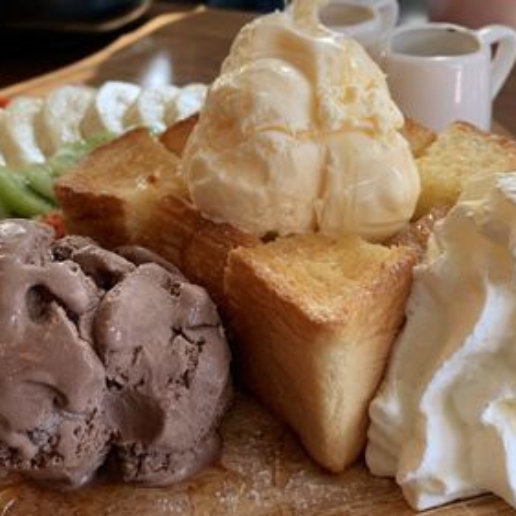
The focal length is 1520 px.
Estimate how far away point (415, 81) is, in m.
0.62
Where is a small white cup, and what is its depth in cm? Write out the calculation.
Location: (447, 70)
Edge pixels: (384, 72), (511, 68)
Apparent size = sqrt((511 - 384)**2 + (72 - 68)**2) = 127 px
Physical size ~ 5.2 cm
Distance = focal length * physical size / apparent size = 1520 * 5.2 / 127 = 62.2 cm
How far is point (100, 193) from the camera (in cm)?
51.5
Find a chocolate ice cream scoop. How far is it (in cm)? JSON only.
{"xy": [87, 360], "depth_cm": 42.7}
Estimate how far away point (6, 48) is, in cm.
80.5
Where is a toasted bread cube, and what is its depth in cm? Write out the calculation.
Location: (318, 333)
Edge pixels: (313, 235), (327, 469)
Apparent size = sqrt((327 - 313)**2 + (469 - 235)**2) = 234 px
Physical size ~ 7.1 cm
Distance = focal length * physical size / apparent size = 1520 * 7.1 / 234 = 46.1 cm
